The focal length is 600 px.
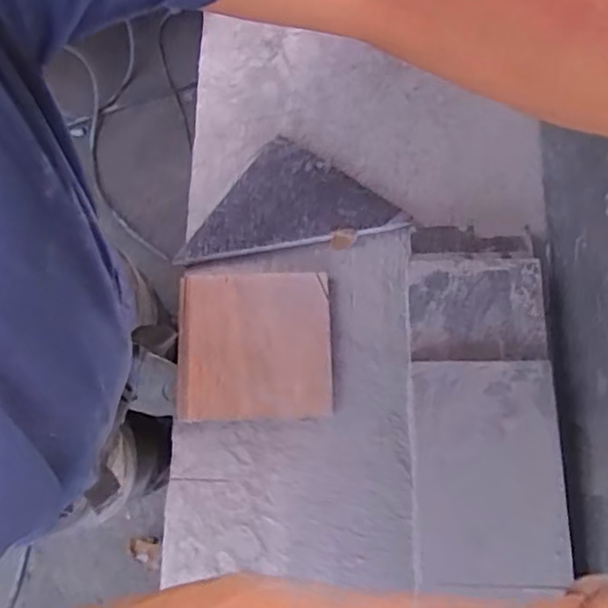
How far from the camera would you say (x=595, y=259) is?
60.3cm

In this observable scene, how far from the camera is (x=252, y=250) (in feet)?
2.40

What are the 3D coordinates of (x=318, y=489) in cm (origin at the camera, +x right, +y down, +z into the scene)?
(1.7, 21.0, 69.5)

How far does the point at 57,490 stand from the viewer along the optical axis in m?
0.38

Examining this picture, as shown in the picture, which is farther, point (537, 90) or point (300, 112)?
point (300, 112)

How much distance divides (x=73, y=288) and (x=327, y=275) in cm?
41.3

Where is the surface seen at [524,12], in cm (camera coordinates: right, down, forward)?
(8.5, -11.2, 22.1)

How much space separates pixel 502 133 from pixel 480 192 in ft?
0.30

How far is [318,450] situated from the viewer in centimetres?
70.1

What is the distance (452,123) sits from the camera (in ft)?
2.58

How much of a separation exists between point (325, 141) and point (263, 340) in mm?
277

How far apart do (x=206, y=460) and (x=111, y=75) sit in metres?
1.42

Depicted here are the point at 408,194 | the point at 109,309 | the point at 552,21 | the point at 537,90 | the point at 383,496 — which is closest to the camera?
the point at 552,21

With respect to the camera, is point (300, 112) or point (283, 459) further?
point (300, 112)

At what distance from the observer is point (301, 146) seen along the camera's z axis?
2.534ft

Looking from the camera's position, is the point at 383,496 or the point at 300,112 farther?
the point at 300,112

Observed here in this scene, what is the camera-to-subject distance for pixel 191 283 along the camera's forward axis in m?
0.72

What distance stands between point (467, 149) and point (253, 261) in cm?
32.0

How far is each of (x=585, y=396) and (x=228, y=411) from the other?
1.263 feet

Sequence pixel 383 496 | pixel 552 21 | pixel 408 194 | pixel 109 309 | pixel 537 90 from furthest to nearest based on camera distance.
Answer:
pixel 408 194
pixel 383 496
pixel 109 309
pixel 537 90
pixel 552 21

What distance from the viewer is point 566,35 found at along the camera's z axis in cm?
22.2

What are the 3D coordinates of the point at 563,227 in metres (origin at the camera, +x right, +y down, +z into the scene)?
(0.300, -0.090, 0.683)

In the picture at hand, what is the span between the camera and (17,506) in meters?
0.32
